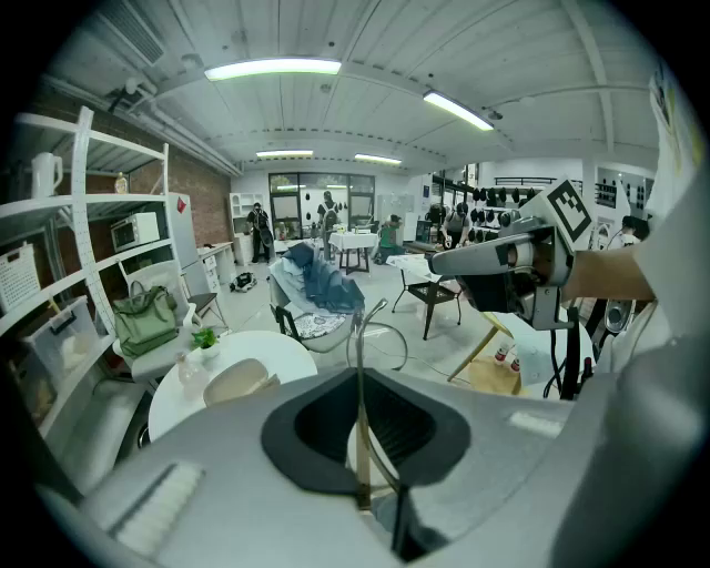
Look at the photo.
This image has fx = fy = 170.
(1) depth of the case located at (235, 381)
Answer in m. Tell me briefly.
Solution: Along the camera's viewing axis, the case located at (235, 381) is 0.30 metres out.
